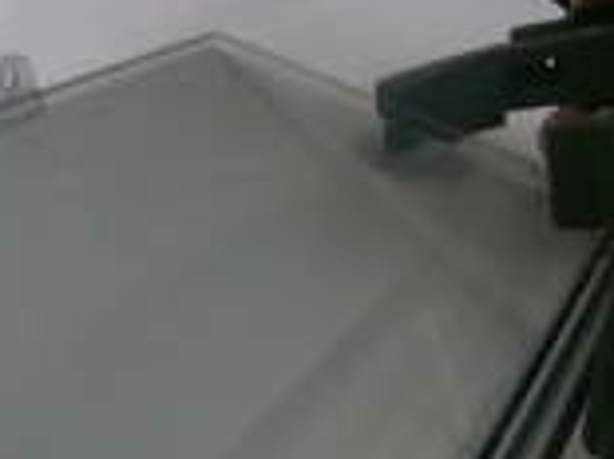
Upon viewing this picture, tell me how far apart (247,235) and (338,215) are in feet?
0.12

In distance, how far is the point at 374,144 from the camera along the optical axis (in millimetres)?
286

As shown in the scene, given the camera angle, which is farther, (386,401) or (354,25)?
(354,25)

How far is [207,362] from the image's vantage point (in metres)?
0.18

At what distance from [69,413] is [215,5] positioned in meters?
0.18

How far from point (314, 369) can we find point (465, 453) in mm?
39

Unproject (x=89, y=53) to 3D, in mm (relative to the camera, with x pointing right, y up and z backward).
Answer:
(-60, 49, -235)

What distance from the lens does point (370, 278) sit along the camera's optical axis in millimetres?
231

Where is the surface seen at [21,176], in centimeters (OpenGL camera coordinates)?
(-6.4, 1.2, -18.6)

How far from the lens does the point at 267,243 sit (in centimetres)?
21.8

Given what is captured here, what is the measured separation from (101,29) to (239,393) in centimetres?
12.4

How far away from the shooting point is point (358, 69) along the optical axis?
0.32m

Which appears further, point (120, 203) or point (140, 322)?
point (120, 203)

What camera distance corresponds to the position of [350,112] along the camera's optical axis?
0.958ft

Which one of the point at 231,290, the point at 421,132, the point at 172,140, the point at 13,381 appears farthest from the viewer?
the point at 421,132

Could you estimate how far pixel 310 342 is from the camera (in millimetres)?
201

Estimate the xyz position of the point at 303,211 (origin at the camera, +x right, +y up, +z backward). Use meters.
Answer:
(-0.002, 0.005, -0.236)

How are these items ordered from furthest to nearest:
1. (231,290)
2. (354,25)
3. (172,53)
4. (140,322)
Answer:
(354,25) → (172,53) → (231,290) → (140,322)

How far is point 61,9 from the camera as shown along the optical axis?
243mm

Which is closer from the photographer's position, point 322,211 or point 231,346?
point 231,346

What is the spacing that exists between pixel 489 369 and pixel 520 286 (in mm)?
45

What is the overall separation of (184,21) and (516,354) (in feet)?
0.46

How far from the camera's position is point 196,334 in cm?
18.2
